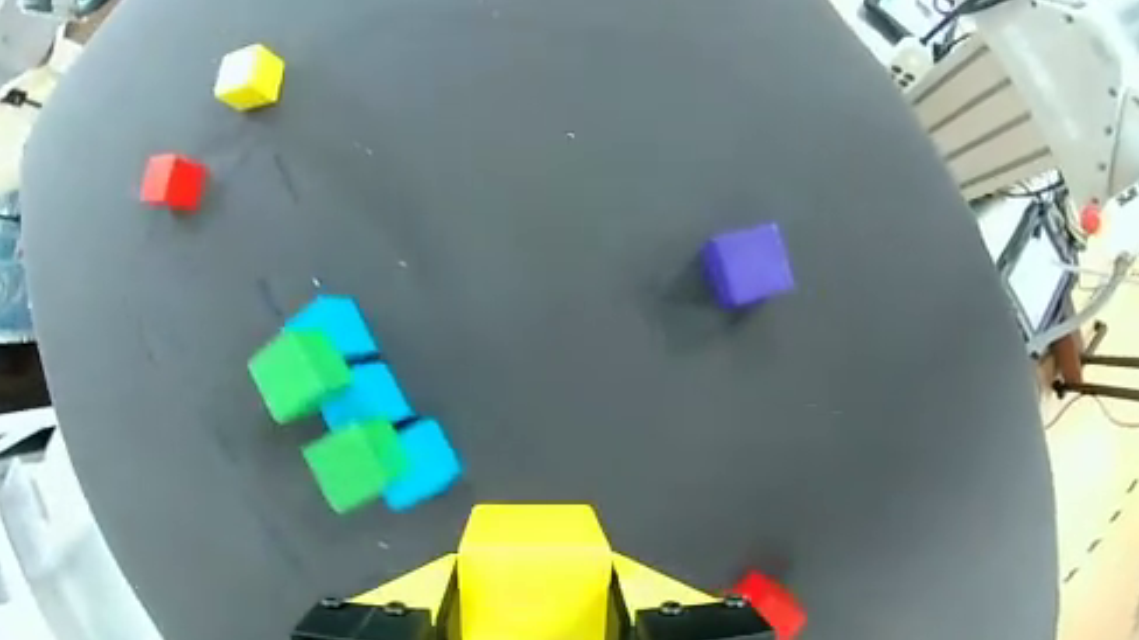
Operator: To stop the purple cube at <745, 260> from being pushed sideways into the green cube at <355, 458>, which side of the purple cube at <745, 260> should a stopper go on, left or right, as the camera sees it?
Robot: left
Operator: Should I tell a person facing the camera to turn to their right from the purple cube at <745, 260> to find the green cube at <355, 458>?
Robot: yes
Operator: If the items were listed from top to bottom as they appear in the image, would the red cube at <173, 178> come after the green cube at <355, 458>?
Robot: no
